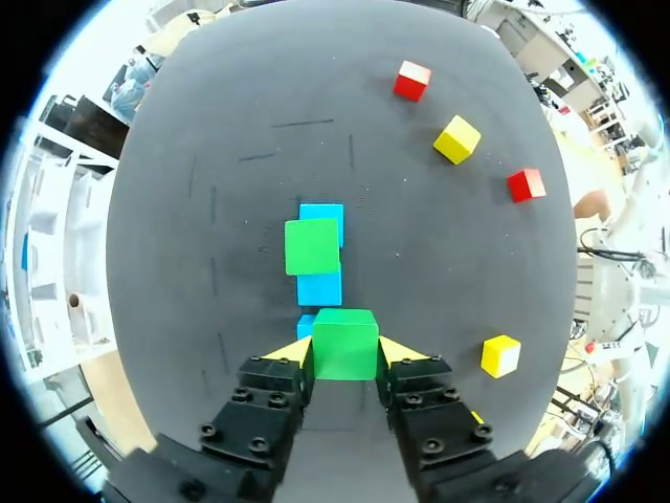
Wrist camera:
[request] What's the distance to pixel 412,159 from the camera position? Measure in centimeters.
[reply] about 18.3 cm
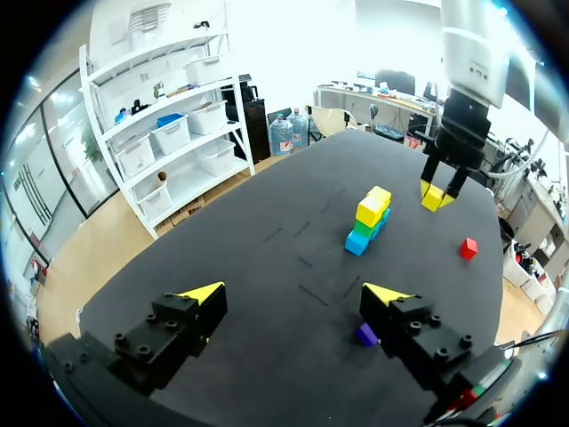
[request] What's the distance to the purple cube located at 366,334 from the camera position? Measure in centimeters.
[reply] about 17.9 cm
